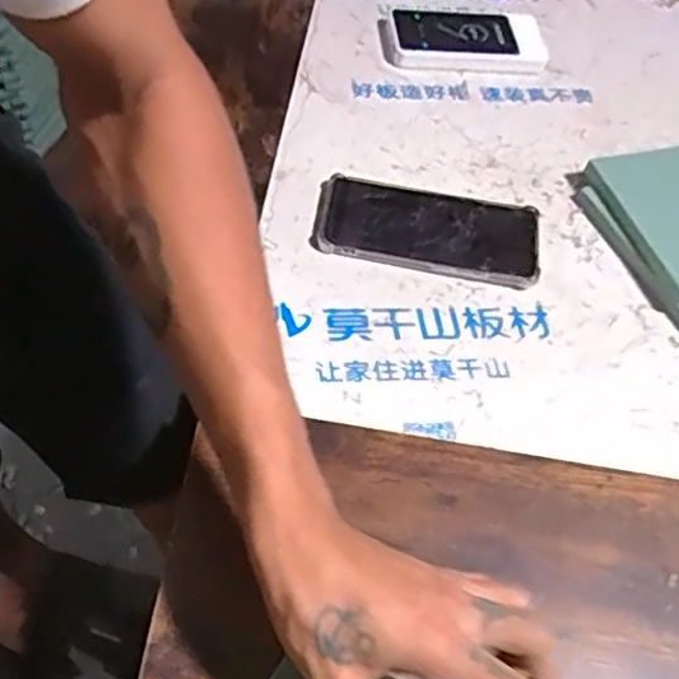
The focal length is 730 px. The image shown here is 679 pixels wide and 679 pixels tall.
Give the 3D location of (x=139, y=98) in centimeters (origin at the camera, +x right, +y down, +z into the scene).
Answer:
(-9.1, -10.6, 33.6)

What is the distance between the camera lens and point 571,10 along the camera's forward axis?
771 millimetres

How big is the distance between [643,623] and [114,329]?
38.1 cm

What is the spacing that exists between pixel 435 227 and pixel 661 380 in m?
0.197

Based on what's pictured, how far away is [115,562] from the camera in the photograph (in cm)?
117.8

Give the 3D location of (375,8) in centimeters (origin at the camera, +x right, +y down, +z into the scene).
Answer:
(3.0, -30.8, 73.7)

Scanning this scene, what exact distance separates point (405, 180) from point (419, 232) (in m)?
0.063

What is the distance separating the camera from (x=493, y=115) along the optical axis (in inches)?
26.75

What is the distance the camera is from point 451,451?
469mm

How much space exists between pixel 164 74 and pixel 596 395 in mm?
351

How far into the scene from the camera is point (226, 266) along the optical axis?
346 millimetres

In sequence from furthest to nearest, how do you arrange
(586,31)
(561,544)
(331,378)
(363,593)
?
(586,31)
(331,378)
(561,544)
(363,593)

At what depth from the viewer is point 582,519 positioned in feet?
1.483

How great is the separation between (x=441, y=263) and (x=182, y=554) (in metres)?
0.285

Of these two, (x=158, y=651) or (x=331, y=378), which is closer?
(x=158, y=651)

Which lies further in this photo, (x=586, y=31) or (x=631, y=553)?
(x=586, y=31)

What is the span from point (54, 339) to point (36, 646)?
0.793 meters

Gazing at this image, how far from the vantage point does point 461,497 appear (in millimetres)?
448

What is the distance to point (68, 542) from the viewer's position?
1.198m

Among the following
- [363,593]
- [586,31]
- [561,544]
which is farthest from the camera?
[586,31]

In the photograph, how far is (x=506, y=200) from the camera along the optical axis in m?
0.612

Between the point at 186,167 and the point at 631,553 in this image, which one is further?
the point at 631,553

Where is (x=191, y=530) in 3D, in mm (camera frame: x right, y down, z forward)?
(-107, 138, 503)
